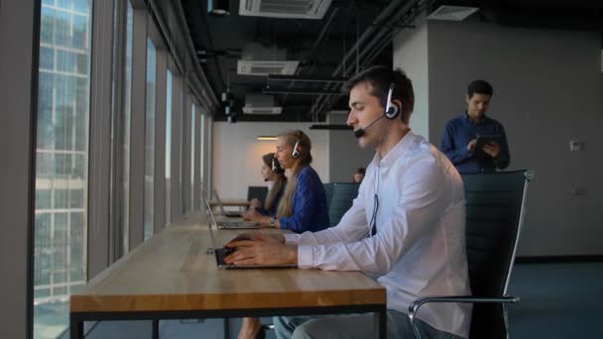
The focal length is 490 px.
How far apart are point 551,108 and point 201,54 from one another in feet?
19.0

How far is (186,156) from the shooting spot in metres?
8.80

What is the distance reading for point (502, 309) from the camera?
56.9 inches

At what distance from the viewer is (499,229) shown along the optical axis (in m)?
1.48

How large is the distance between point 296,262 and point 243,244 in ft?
0.50

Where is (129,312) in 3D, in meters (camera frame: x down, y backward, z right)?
(0.28, -0.94, -0.33)

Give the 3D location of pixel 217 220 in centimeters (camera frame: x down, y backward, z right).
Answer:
(30, -292, -50)

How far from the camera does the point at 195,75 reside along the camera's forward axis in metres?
9.28

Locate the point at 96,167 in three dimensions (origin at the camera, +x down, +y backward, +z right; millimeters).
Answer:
(-18, -3590, -1503)

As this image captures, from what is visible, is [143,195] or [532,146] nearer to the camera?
[143,195]

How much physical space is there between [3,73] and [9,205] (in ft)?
1.79

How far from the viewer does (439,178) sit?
1.39 meters

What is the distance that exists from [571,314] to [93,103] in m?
3.94

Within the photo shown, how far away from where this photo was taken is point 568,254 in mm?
6438

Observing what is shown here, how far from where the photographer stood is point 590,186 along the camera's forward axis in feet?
21.4

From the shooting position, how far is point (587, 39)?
6.54m

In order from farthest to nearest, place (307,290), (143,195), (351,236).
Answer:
(143,195) > (351,236) > (307,290)

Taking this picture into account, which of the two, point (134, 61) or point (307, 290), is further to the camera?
point (134, 61)

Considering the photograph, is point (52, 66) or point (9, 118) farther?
point (52, 66)

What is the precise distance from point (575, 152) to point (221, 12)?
17.3 ft

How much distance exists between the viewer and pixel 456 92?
6.11m

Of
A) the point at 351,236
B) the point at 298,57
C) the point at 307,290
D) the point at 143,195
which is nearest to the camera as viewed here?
the point at 307,290

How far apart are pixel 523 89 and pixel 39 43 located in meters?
5.79
